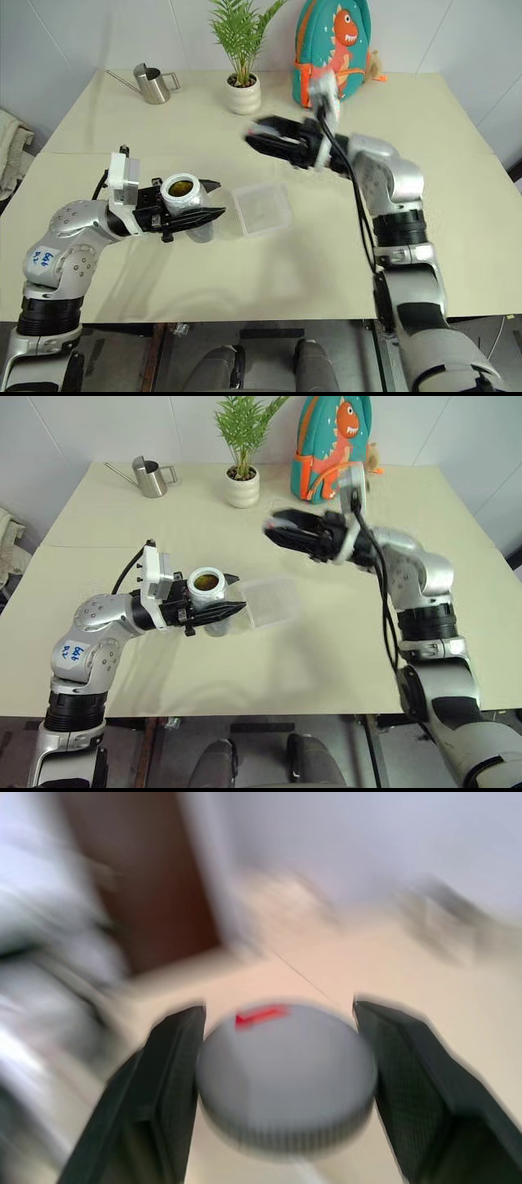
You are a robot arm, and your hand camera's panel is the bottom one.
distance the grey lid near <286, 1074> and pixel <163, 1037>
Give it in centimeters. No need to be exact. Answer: 3
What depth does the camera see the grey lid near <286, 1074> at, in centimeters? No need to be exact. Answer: 8
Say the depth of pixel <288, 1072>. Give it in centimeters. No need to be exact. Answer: 8
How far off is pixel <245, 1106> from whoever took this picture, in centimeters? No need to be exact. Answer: 7
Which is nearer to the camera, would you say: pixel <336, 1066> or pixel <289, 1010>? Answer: pixel <336, 1066>
